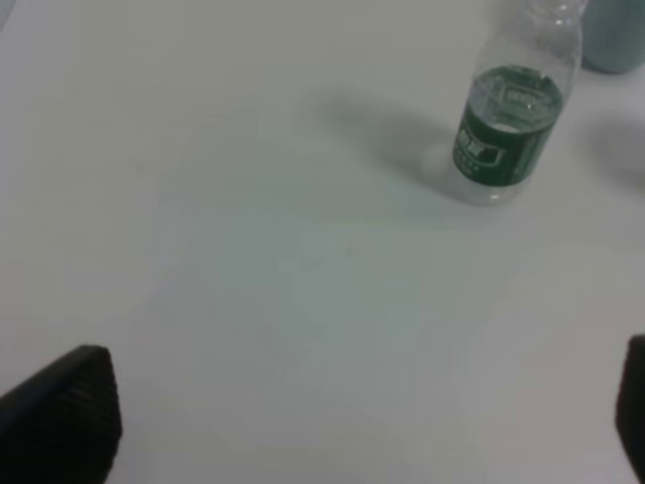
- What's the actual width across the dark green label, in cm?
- 5.0cm
